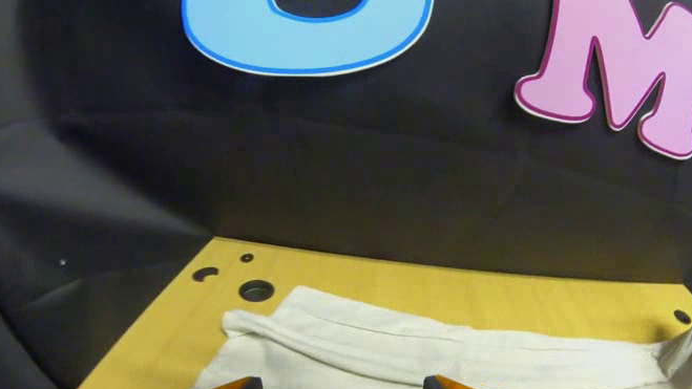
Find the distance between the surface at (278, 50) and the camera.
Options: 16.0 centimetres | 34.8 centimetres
34.8 centimetres
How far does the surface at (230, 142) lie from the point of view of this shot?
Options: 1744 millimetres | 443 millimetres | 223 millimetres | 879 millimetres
443 millimetres
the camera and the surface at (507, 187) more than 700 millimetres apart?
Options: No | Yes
No
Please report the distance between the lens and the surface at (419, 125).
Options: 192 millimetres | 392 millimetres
392 millimetres
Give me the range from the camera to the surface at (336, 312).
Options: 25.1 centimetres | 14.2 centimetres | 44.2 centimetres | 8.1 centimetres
44.2 centimetres
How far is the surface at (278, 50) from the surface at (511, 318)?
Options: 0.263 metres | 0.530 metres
0.530 metres
